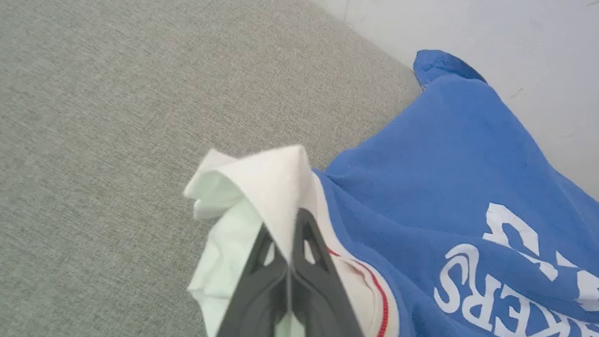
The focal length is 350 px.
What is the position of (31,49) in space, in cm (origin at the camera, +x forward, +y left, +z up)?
(18.9, 14.7, 6.5)

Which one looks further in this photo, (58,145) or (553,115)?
(553,115)

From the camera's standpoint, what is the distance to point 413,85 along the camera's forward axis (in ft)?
1.141

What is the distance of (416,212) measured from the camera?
0.220 m

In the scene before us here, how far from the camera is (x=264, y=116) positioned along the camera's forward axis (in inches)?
8.87

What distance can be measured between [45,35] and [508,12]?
0.462 m

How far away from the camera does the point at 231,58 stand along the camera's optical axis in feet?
0.801

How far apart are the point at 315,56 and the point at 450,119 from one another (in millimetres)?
120

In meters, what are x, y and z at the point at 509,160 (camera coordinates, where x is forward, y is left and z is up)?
(0.271, -0.164, 0.006)

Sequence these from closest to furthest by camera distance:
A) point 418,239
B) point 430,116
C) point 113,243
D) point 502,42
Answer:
point 113,243 < point 418,239 < point 430,116 < point 502,42

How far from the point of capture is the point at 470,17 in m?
0.429

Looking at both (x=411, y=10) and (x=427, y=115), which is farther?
(x=411, y=10)

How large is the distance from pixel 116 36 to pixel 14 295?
6.11 inches

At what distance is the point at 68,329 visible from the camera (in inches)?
5.30

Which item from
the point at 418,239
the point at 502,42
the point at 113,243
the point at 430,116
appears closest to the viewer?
the point at 113,243

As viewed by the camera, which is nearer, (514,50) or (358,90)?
(358,90)

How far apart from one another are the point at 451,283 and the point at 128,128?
0.199 metres

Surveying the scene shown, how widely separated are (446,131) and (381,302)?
0.592 ft

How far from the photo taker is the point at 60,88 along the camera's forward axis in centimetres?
18.3

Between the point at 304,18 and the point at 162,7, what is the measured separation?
0.133 meters

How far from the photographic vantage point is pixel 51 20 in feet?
0.674

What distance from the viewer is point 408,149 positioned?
0.799 ft

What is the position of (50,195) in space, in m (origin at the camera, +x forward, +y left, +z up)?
(0.155, 0.112, -0.012)
